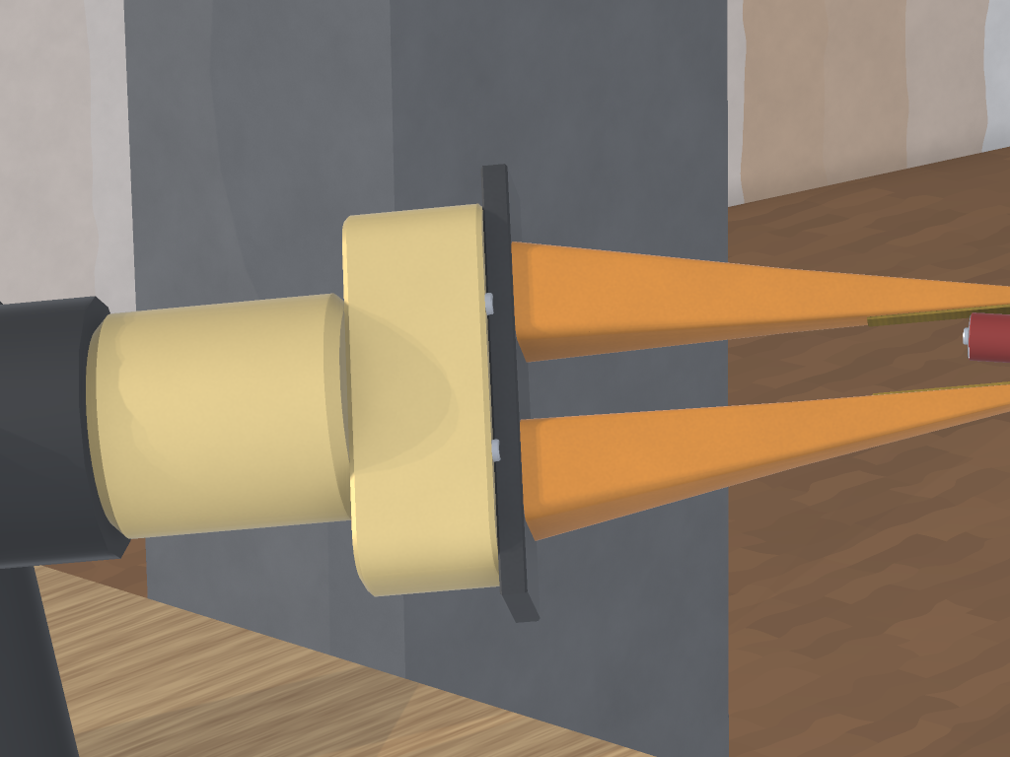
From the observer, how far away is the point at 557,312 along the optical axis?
3.328ft

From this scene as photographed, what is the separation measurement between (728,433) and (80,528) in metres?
0.14

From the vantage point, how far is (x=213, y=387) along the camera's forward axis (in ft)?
3.29

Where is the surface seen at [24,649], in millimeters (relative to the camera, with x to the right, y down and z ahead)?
(-135, 76, 1304)

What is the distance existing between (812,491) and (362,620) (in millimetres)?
1898

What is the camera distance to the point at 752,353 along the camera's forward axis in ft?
17.03

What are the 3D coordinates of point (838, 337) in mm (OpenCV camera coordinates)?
(378, -46, 5244)

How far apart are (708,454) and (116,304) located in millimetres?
4303

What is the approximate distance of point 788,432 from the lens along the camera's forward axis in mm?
1003

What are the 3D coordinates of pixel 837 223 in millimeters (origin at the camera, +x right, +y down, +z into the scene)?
(412, -192, 5723)

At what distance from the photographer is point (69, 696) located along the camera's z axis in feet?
6.02

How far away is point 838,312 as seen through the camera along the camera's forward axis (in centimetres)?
101.1

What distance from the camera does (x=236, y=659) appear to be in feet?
6.14

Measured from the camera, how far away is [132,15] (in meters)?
2.88

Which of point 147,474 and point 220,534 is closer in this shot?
point 147,474

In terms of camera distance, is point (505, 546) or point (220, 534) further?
point (220, 534)

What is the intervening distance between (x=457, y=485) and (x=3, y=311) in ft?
0.36

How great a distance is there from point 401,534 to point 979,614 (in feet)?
11.14

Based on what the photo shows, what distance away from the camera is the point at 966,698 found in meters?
4.14

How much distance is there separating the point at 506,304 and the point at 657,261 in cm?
3.5
